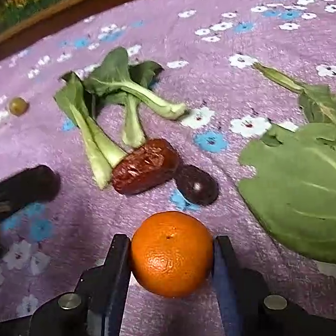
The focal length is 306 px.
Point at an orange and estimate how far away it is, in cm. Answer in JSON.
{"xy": [172, 253], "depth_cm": 10.6}
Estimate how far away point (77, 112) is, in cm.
26.6
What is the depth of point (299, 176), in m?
0.145
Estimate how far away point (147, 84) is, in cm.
27.3
